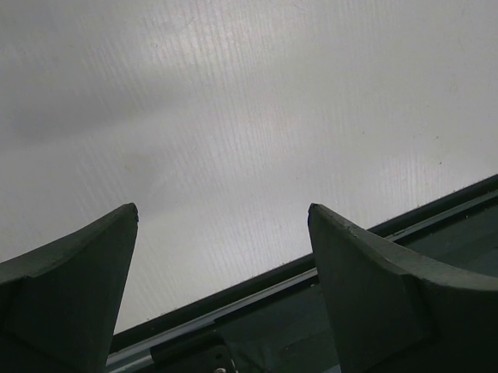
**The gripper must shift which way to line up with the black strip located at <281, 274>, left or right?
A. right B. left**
A

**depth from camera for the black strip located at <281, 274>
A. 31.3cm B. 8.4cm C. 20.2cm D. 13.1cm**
A

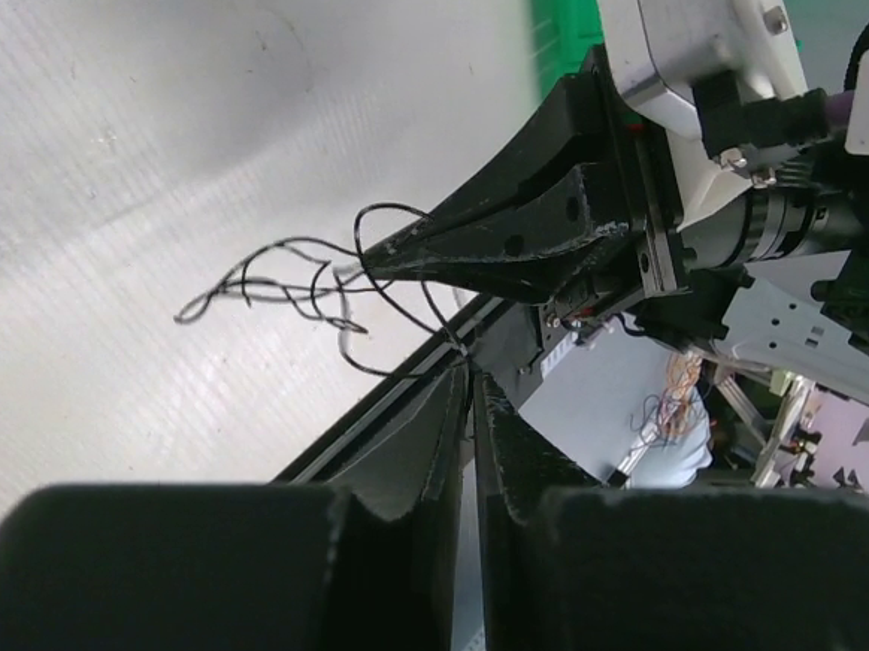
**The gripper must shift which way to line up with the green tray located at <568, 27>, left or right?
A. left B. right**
B

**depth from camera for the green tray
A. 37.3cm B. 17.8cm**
A

